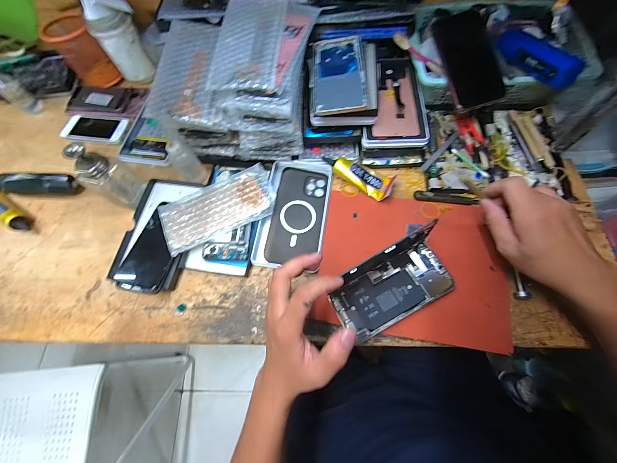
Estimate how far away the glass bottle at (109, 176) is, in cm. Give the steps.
Endpoints: (62, 151), (142, 195)
Physical span ≈ 13.7 cm
Apparent span = √((142 - 62)² + (195 - 151)²) = 91 px
Focal length ≈ 260 px
Depth = focal length × physical span / apparent span = 260 × 13.7 / 91 = 39.1 cm
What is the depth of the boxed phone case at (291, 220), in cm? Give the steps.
Endpoints: (293, 160), (275, 267)
Physical span ≈ 17.4 cm
Apparent span = √((293 - 275)² + (267 - 160)²) = 109 px
Depth = focal length × physical span / apparent span = 260 × 17.4 / 109 = 41.5 cm
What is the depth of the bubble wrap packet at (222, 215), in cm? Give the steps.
Endpoints: (163, 234), (271, 186)
Physical span ≈ 18.8 cm
Apparent span = √((271 - 163)² + (234 - 186)²) = 118 px
Depth = focal length × physical span / apparent span = 260 × 18.8 / 118 = 41.4 cm
